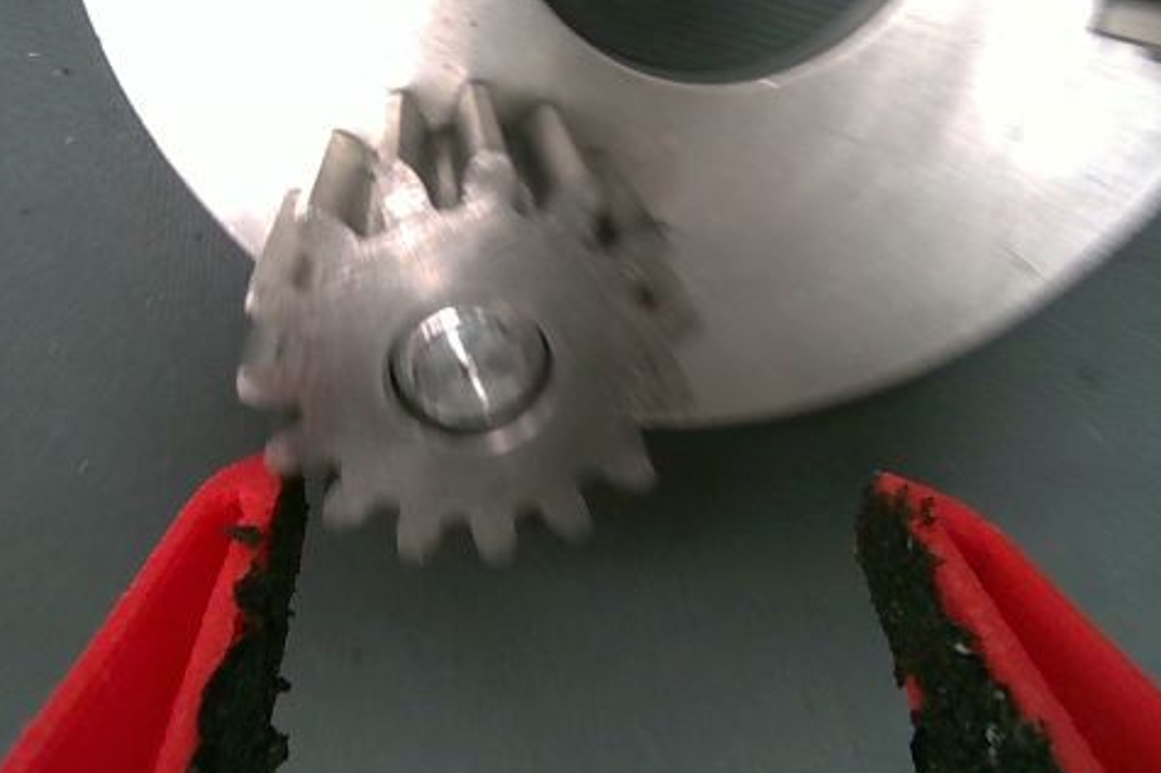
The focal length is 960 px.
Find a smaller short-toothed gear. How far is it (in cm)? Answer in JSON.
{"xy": [467, 357], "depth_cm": 8.5}
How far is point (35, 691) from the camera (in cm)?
14.3
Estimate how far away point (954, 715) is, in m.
0.074
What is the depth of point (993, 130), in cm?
11.0
